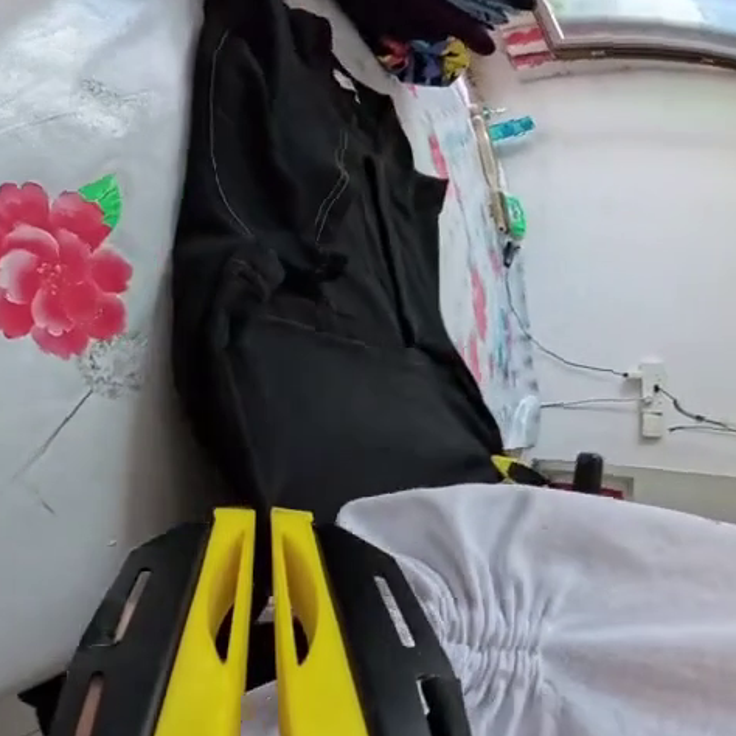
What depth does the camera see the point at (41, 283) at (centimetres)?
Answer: I'd say 14.1cm.
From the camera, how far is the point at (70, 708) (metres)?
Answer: Estimated at 0.044m.
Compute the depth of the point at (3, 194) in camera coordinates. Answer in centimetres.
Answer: Estimated at 13.0cm.
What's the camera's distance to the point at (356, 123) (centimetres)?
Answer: 43.5cm from the camera.
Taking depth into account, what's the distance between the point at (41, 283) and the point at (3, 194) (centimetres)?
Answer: I'd say 4.1cm.
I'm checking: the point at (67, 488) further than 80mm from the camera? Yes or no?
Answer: Yes
